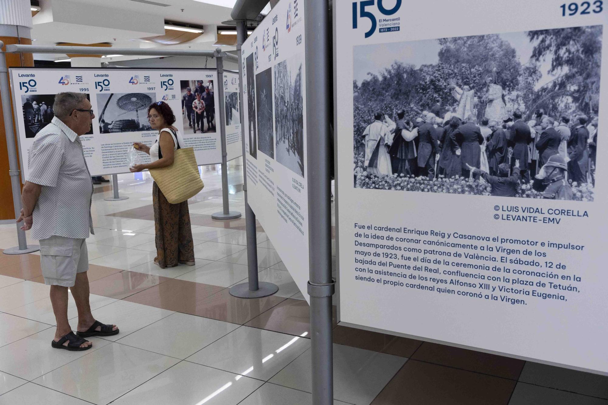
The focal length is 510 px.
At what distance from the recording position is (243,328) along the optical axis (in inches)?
142

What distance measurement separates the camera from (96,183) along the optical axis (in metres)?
12.0

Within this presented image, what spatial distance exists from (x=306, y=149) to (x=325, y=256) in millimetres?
343

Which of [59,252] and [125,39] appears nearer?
[59,252]

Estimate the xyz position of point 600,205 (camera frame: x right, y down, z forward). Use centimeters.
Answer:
(66, 1, 113)

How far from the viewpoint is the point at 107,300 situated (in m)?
4.28

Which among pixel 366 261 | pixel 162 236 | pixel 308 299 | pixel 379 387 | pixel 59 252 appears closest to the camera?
pixel 366 261

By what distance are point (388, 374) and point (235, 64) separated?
11.1 metres

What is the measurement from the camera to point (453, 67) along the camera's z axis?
1242 millimetres

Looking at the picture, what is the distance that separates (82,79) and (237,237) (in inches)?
104

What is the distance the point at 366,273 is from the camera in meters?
1.50

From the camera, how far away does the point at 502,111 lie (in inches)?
46.9

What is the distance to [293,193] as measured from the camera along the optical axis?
6.42ft

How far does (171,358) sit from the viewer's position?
3180 millimetres

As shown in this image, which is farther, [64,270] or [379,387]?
[64,270]

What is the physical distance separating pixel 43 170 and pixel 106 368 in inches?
49.4

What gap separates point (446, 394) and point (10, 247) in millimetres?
5774

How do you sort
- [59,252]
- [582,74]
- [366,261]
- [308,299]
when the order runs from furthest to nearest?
[59,252], [308,299], [366,261], [582,74]

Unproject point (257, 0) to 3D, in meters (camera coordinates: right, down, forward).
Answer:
(-0.32, -1.39, 3.50)

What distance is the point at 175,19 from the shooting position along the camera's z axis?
13312mm

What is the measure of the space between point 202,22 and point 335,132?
13615mm

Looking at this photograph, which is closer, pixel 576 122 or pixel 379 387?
pixel 576 122

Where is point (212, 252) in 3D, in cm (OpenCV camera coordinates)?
(-103, 56, 573)
